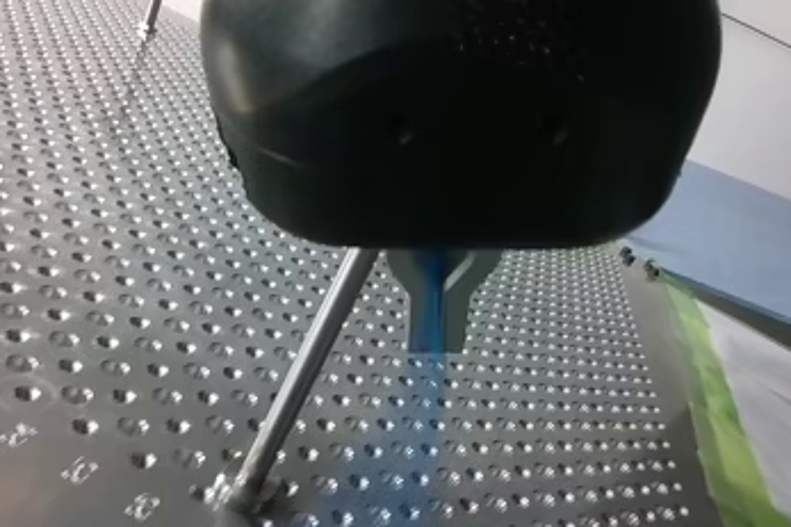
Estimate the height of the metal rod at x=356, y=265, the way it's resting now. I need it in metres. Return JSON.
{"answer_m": 0.086}
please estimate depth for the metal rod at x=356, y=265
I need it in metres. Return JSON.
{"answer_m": 0.177}
